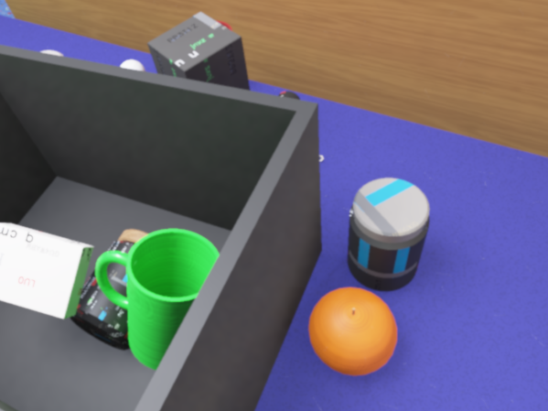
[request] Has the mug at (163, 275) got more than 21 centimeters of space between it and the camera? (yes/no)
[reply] yes
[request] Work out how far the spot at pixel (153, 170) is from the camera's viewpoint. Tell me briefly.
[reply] The camera is 55.0 centimeters from the spot at pixel (153, 170).
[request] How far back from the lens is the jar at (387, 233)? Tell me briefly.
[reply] Its depth is about 44.6 centimeters.
